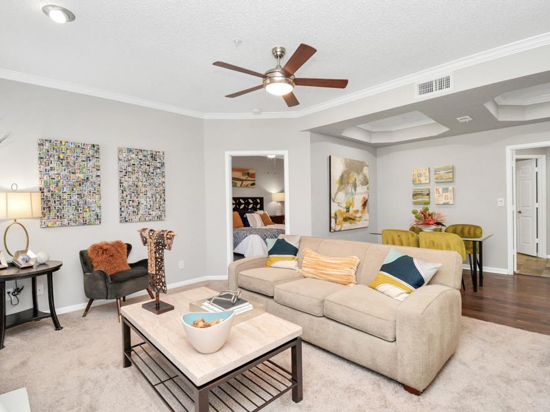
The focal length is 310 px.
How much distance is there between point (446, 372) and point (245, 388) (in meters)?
1.45

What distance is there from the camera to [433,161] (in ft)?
18.7

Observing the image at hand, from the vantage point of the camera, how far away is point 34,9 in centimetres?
222

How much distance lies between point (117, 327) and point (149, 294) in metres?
0.87

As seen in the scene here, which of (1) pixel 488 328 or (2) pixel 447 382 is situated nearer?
(2) pixel 447 382

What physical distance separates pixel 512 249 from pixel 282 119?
430cm

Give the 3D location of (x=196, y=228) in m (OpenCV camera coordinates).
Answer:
(-1.22, 0.35, 4.82)

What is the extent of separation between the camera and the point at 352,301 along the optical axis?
2.34 meters

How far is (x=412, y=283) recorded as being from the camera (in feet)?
7.77

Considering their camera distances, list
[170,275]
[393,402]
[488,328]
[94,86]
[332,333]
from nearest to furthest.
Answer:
1. [393,402]
2. [332,333]
3. [488,328]
4. [94,86]
5. [170,275]

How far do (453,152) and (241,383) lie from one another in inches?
207

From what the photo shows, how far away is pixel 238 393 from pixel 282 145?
3.65 m

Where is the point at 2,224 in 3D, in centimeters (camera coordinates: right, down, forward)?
(-281, 19, 320)

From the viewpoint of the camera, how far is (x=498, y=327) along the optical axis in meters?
2.92

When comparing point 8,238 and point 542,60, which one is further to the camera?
point 8,238

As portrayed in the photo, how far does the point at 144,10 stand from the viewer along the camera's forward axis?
7.40 feet

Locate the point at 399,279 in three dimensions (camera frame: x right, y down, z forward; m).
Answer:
(0.99, 0.59, 2.43)

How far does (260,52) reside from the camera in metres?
2.87

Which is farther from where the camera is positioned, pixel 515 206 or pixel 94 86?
pixel 515 206

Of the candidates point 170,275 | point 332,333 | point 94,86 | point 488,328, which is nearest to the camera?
point 332,333

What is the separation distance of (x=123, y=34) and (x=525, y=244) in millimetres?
7927

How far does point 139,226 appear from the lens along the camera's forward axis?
4179 mm

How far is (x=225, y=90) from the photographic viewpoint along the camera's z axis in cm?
387
